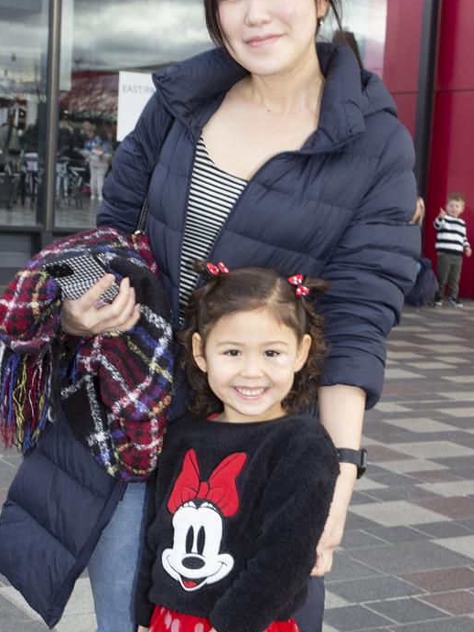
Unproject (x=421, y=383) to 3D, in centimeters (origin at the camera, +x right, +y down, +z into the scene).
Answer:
(138, 51, 984)

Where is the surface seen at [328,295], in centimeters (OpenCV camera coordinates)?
(17, -4, 245)

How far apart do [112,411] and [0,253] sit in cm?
1321

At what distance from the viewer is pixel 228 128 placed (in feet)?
8.19

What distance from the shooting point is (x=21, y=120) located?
1542 centimetres

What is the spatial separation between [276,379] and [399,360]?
28.8 ft

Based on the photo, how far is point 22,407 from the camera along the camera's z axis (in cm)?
240

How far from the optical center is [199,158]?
2.47 meters

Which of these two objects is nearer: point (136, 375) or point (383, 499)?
point (136, 375)

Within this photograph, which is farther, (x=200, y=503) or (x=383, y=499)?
(x=383, y=499)

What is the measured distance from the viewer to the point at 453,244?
50.7 feet

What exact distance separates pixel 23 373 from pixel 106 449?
8.0 inches

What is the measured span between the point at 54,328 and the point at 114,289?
0.43 ft

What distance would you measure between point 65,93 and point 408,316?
478 centimetres

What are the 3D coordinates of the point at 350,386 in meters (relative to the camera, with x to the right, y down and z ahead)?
(0.21, 0.13, 2.42)

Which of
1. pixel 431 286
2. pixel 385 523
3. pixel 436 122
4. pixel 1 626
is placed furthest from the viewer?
pixel 436 122

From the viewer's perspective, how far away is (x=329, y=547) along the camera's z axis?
231 cm

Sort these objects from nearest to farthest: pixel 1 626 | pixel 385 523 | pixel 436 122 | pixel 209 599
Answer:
pixel 209 599 < pixel 1 626 < pixel 385 523 < pixel 436 122

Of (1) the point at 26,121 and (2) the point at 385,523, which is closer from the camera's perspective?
(2) the point at 385,523

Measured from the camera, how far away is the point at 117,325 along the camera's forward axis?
2.25 metres

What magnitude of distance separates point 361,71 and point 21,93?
1328cm

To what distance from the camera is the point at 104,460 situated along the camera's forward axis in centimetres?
236

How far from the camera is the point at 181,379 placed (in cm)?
243
